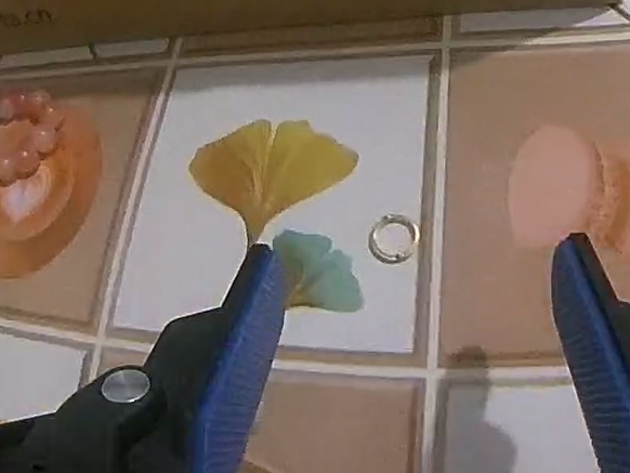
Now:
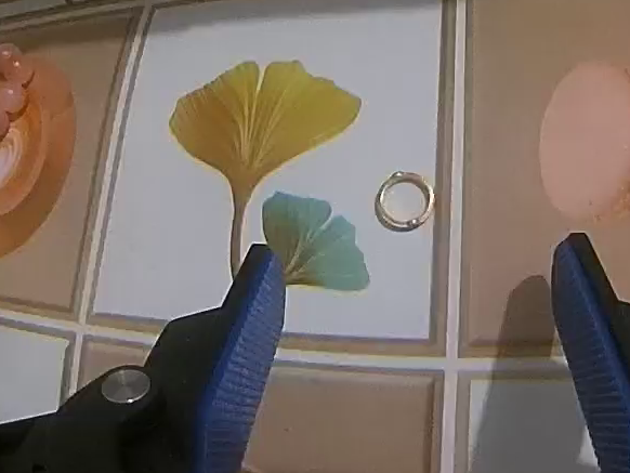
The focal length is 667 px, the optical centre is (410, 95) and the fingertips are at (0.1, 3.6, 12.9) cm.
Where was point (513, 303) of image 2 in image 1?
[485, 322]
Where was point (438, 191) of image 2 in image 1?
[422, 229]
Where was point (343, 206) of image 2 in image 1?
[341, 241]
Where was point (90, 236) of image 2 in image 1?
[110, 261]
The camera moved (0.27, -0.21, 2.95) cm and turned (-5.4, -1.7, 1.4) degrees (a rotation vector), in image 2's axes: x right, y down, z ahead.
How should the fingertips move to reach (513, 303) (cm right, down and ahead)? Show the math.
Match in image 1: (485, 322)
Lens distortion: too large to triangulate
Estimated depth ≈ 13.2 cm
Right of the camera ≈ 2.1 cm
Down from the camera ≈ 4.3 cm
Offset = (right, down, depth) - fingertips = (2.1, 4.3, 13.2) - (0.1, 3.6, 12.9) = (2.0, 0.7, 0.3) cm
Would the fingertips close on that exact spot? maybe
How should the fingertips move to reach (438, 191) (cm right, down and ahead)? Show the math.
Match in image 1: (422, 229)
Lens distortion: too large to triangulate
Estimated depth ≈ 14.8 cm
Right of the camera = (x - centre x) · depth / focal length = (438 - 410) · 14.8 / 667 = 0.6 cm
Down from the camera = (y - centre y) · depth / focal length = (191 - 95) · 14.8 / 667 = 2.1 cm
Offset = (right, down, depth) - fingertips = (0.6, 2.1, 14.8) - (0.1, 3.6, 12.9) = (0.5, -1.5, 1.9) cm
Would the fingertips close on that exact spot? no
